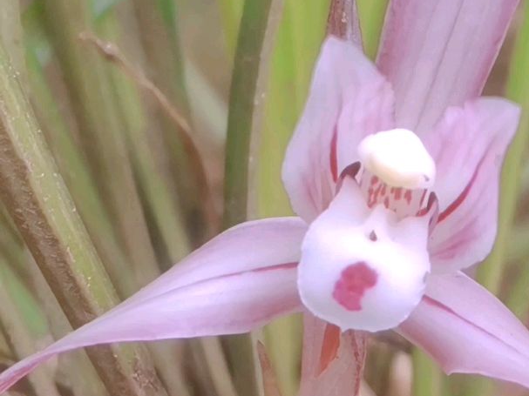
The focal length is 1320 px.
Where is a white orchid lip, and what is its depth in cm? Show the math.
Location: (363, 263)
Edge pixels: (354, 179), (359, 330)
Size in the image = √((359 - 354)² + (330 - 179)²) = 151 px
Real size ≈ 1.2 cm
Distance from the camera = focal length · real size / size in the image = 1320 · 1.2 / 151 = 10.5 cm
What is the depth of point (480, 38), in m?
0.12
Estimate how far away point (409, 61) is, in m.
0.12
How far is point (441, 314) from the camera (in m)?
0.12
